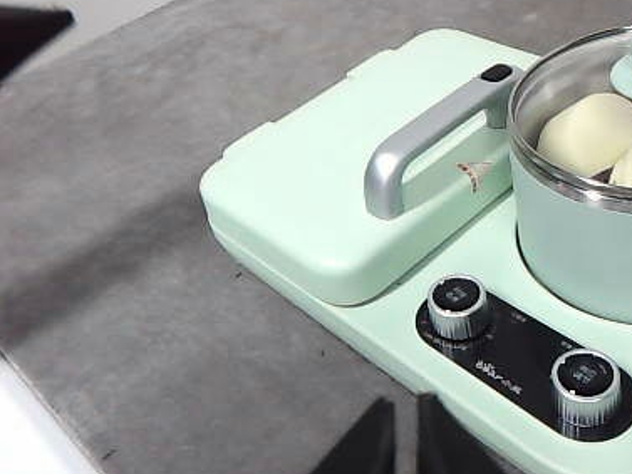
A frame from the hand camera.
the point at column 607, row 89 camera range - 411 mm
the point at column 299, row 24 rearward offset from the point at column 312, row 437 - 417 mm
depth reading for the point at column 56, row 444 - 499 mm
closest between the point at column 25, row 24 and the point at column 582, row 449 - the point at column 582, row 449
the point at column 285, row 4 camera range - 916 mm
3D dist the point at column 582, row 449 to the point at column 299, row 24 - 643 mm
